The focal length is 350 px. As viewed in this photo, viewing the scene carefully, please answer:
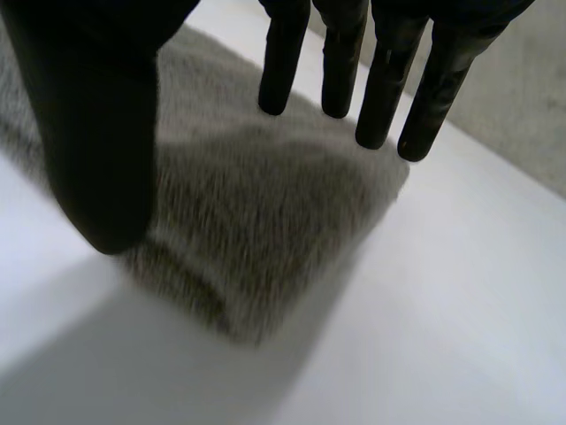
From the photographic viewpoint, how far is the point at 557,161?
0.575 metres

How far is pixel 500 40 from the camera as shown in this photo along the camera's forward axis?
21.88 inches

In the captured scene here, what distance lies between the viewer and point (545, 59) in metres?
0.537

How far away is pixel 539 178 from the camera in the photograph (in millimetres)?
595

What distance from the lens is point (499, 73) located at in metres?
0.571

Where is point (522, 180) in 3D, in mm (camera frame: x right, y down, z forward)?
(394, -48, 561)

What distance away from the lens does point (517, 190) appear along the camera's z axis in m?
0.512

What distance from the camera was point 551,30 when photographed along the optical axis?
1.708 ft

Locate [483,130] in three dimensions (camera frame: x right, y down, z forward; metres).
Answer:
(0.360, -0.140, 0.612)

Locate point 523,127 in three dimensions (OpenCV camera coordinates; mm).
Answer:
(411, -137, 581)

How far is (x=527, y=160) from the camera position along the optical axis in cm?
59.6

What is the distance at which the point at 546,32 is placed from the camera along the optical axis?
1.720 feet
